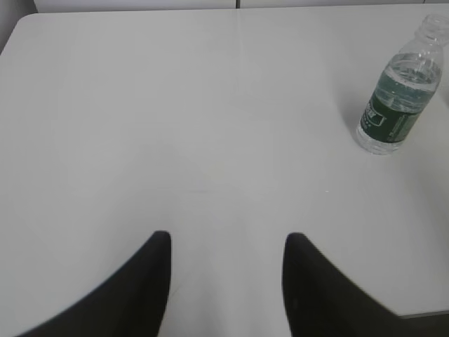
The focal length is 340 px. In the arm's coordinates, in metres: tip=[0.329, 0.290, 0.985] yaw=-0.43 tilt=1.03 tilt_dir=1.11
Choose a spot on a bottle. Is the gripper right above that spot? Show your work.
Bottle: pixel (400, 92)
Going straight down, the gripper lands: below the picture
Gap right in the picture ≈ 0.192 m
Gap up in the picture ≈ 0.245 m
Picture right, in the arm's axes = (cos(yaw), sin(yaw)) = (cos(-0.43), sin(-0.43)) = (0.909, -0.417)
Picture up, in the arm's axes = (-sin(yaw), cos(yaw)) = (0.417, 0.909)
Move = gap right * picture right + gap up * picture up = 0.192 * (0.909, -0.417) + 0.245 * (0.417, 0.909) = (0.277, 0.143) m
Goal = tip + move = (0.329, 0.290) + (0.277, 0.143) = (0.606, 0.433) m
Length of the move = sqrt(0.277^2 + 0.143^2) = 0.312 m
Lined up (within 0.02 m)? 0.312 >= 0.02, so no
